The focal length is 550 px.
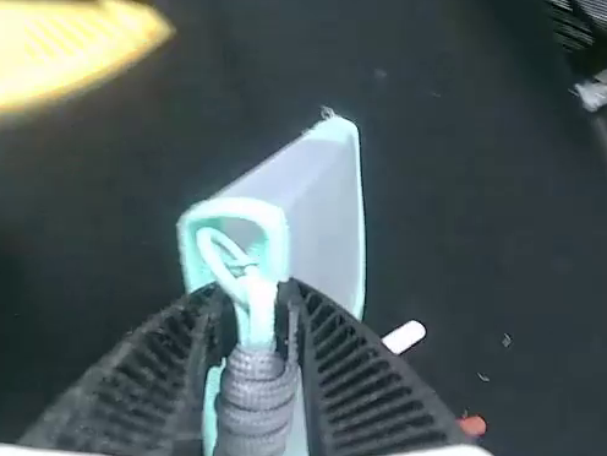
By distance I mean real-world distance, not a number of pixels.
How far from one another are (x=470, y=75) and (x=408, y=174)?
0.336 feet

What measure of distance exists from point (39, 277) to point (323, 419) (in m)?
0.263

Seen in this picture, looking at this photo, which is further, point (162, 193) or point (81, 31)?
point (162, 193)

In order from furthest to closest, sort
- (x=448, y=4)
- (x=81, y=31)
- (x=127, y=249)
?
(x=448, y=4)
(x=127, y=249)
(x=81, y=31)

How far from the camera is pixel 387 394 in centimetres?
9.3

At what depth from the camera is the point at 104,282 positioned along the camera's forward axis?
317mm

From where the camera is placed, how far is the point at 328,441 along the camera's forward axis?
0.275 feet

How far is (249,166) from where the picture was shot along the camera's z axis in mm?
355

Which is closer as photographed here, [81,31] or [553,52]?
[81,31]

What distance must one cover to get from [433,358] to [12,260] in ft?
0.879

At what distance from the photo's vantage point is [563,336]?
42.1 cm

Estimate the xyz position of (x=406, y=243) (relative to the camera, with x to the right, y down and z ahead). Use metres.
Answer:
(0.072, 0.011, 0.388)

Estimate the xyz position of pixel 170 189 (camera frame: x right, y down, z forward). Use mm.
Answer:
(-81, -24, 336)

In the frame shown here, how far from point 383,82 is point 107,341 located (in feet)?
0.835

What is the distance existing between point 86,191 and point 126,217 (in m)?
0.027

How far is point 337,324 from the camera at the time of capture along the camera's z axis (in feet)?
0.384

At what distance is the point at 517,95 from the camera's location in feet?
1.456

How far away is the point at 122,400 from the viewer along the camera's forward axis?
3.53 inches

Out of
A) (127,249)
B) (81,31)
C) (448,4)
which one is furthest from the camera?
(448,4)

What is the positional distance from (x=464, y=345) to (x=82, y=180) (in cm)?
27.2

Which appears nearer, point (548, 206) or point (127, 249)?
point (127, 249)

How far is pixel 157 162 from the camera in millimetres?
336

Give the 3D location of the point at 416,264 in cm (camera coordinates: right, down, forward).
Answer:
(7.8, 2.5, 38.8)
